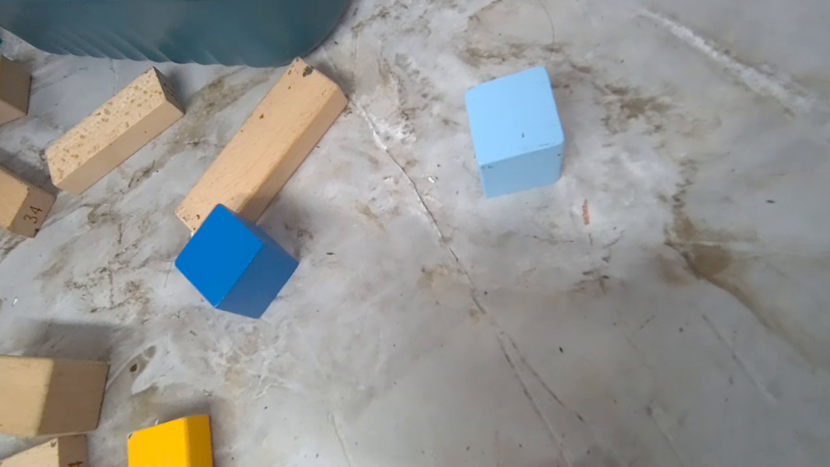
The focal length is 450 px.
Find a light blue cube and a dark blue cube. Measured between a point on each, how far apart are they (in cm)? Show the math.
Light blue cube: at (519, 141), depth ≈ 15.3 cm
Dark blue cube: at (237, 266), depth ≈ 17.1 cm
Difference in the image plane ≈ 10.9 cm
Depth difference = 17.1 - 15.3 = 1.8 cm
Total distance = √(difference in the image plane² + depth difference²) = √(10.9² + 1.8²) = 11.0 cm
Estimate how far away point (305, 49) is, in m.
0.220
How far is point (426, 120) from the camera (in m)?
0.198
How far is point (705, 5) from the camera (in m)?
0.177
